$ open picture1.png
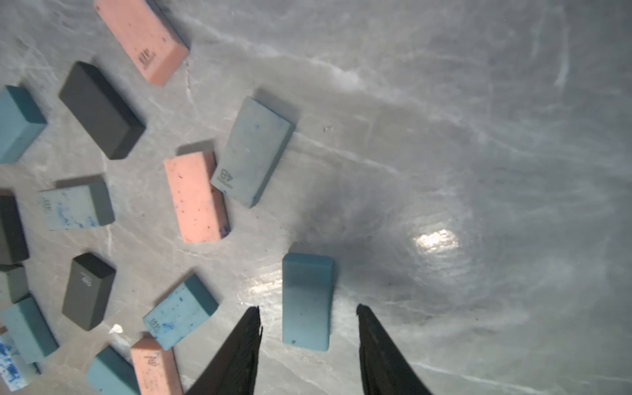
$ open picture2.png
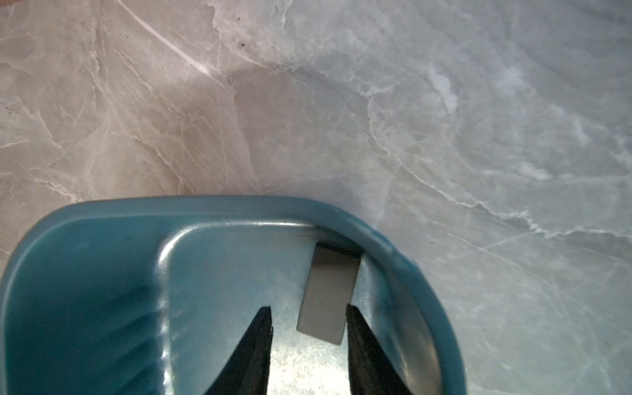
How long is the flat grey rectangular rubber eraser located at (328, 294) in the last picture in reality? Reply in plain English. Along its longest axis, the flat grey rectangular rubber eraser located at (328, 294) in the last picture measures 4 cm.
